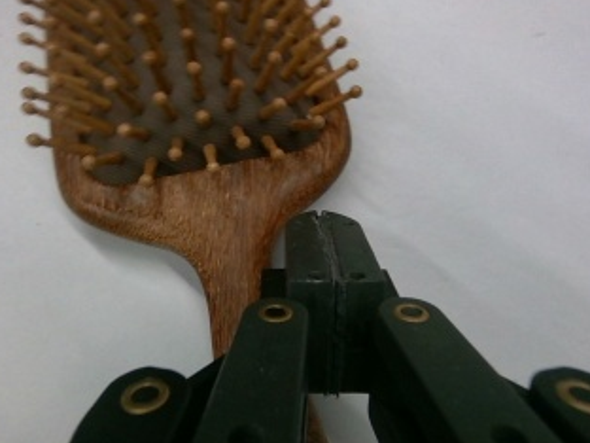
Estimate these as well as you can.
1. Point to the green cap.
The camera can't see the green cap from here.
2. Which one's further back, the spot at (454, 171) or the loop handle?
This image doesn't seem to have a loop handle in it.
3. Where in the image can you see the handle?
(235, 269)
